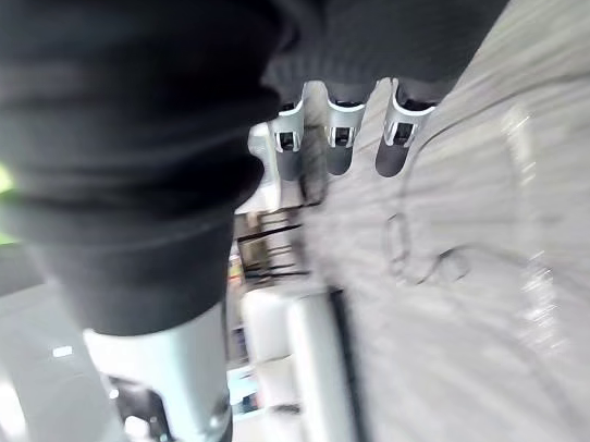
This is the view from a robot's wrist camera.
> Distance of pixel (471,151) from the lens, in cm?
Pixel (471,151) sits about 91.3 centimetres away.
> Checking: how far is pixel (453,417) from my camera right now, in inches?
I'd say 43.0 inches.
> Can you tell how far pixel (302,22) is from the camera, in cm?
The depth is 8.1 centimetres.
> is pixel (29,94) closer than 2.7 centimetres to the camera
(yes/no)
No
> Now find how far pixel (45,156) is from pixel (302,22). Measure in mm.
Around 64 millimetres.
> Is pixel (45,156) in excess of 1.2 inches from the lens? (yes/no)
Yes
